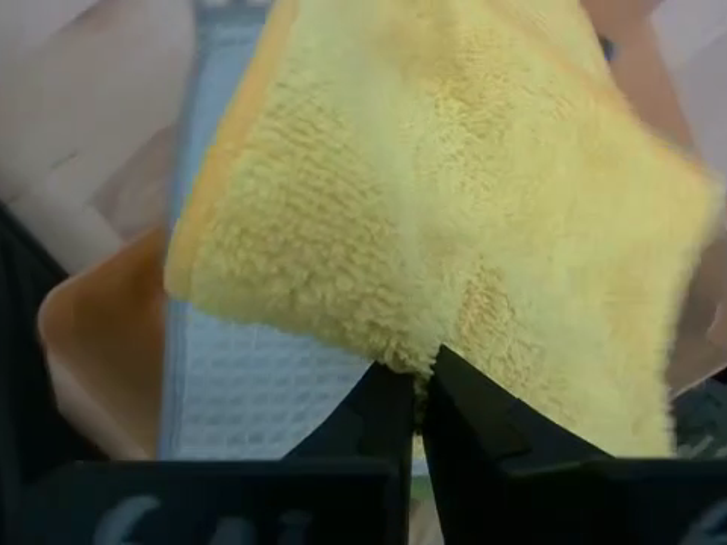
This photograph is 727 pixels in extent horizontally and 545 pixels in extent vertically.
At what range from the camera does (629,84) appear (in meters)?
0.252

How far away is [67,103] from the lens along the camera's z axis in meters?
0.222

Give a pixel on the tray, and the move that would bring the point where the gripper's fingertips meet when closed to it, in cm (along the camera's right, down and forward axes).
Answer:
[90,341], offset (-11.7, 0.7, 8.1)

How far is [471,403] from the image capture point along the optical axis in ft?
0.241

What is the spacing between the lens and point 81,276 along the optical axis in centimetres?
17.8

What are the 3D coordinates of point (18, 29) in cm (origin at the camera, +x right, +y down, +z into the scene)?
(-14.9, -10.5, 21.2)

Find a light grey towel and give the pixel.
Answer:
[241,401]

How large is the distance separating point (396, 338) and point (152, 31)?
0.655 ft

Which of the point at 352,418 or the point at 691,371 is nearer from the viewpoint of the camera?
the point at 352,418

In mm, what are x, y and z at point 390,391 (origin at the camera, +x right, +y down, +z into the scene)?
(4, 19, 78)

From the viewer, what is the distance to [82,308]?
0.183m

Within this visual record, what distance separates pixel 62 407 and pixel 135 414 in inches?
1.16

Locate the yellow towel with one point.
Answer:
[453,197]

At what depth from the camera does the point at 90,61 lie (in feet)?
0.718

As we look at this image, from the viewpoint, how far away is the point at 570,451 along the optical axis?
0.196ft

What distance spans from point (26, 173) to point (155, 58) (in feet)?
0.264

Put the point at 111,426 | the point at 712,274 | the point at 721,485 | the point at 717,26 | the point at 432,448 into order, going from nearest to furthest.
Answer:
the point at 721,485, the point at 432,448, the point at 111,426, the point at 712,274, the point at 717,26

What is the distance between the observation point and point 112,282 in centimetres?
18.4

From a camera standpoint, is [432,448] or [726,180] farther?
[726,180]

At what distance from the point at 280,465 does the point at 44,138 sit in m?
0.247
